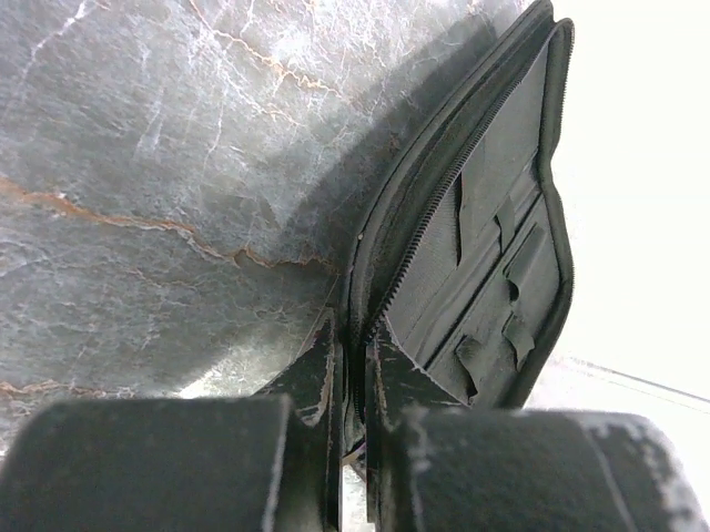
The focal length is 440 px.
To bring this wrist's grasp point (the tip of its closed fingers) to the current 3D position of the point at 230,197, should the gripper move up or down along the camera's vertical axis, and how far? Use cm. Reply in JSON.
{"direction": "up", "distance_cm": 3.9}

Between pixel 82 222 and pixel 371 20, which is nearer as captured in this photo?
pixel 82 222

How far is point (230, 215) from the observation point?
125mm

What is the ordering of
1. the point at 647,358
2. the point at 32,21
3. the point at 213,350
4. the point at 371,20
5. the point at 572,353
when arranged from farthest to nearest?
the point at 647,358 > the point at 572,353 > the point at 371,20 > the point at 213,350 > the point at 32,21

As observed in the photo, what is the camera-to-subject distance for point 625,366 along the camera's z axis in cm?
74.3

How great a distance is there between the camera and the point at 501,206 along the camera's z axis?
0.743 ft

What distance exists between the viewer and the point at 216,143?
0.12 meters

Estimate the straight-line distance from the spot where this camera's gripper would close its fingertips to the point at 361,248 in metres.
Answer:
0.04

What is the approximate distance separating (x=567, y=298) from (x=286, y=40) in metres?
0.28

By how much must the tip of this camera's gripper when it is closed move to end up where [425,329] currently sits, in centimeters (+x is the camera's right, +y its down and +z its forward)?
(3.0, 0.9, 4.4)

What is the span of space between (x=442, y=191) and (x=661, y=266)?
1.427ft

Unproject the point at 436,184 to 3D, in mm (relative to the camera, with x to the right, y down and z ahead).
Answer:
(23, -26, 135)

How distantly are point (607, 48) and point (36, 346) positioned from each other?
338mm

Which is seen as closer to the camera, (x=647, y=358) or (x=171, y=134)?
(x=171, y=134)

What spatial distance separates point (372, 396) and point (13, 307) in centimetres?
7.8

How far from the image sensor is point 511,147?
0.717 feet

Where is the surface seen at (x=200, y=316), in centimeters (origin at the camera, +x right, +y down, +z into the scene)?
(-4.6, 1.4, 12.4)

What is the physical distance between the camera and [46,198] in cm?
9.1

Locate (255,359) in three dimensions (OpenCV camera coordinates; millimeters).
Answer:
(-35, 30, 142)

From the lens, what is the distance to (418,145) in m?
0.14

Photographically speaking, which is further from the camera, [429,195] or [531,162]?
[531,162]

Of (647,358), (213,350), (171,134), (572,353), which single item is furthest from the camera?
(647,358)

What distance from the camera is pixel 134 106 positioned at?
0.330ft

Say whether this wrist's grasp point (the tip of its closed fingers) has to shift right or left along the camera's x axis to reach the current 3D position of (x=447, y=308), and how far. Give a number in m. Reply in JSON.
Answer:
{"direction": "right", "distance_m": 0.042}

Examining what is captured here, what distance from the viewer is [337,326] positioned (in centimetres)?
12.4

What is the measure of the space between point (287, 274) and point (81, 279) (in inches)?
2.40
